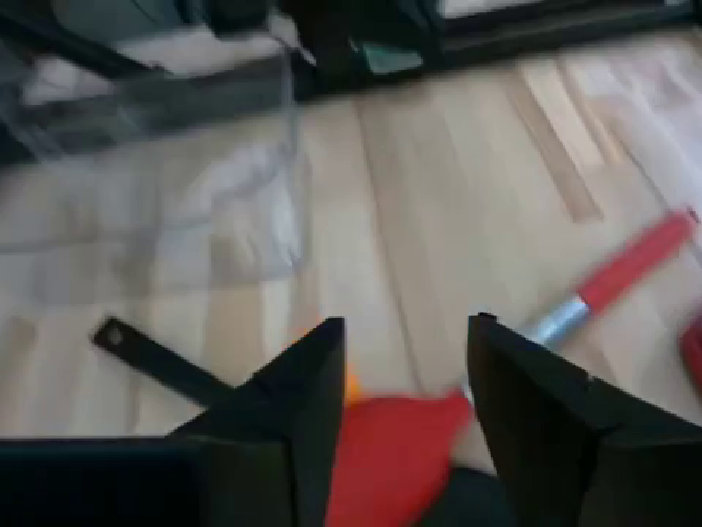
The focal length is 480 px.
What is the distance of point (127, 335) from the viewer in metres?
0.35

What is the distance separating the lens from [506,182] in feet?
1.26

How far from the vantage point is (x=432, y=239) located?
0.37m

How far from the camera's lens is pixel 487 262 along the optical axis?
1.138 feet

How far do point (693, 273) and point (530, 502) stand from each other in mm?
319

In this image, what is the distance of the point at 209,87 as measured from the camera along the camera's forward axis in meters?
0.48

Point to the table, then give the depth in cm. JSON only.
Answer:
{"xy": [462, 192], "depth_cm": 38.6}

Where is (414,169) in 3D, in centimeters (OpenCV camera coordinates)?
(5.5, -8.1, 40.9)

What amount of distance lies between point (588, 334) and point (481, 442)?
10.1 centimetres

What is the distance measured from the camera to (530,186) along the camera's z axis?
1.244ft

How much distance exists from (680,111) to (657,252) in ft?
0.55

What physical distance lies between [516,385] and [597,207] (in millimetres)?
331

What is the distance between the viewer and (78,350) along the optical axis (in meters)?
0.36

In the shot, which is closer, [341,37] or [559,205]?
[559,205]

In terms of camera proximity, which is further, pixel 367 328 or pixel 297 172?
pixel 297 172

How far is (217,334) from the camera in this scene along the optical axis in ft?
1.15

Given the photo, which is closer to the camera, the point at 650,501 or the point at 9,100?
the point at 650,501

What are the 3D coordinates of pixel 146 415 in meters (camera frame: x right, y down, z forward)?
(-0.136, 0.101, 0.324)
